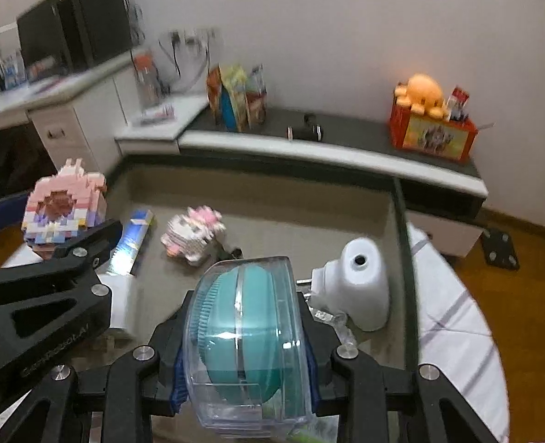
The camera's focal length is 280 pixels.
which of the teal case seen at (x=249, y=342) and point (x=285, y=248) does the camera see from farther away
Farther: point (x=285, y=248)

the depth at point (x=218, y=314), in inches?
The camera is 3.2 in from point (x=218, y=314).

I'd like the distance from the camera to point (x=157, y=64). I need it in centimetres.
Somewhere near 111.8 cm.

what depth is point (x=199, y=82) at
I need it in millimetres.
About 1167 mm from the camera.

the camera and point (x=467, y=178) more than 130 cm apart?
no

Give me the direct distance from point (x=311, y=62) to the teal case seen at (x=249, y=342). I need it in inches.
The distance is about 46.4 in.

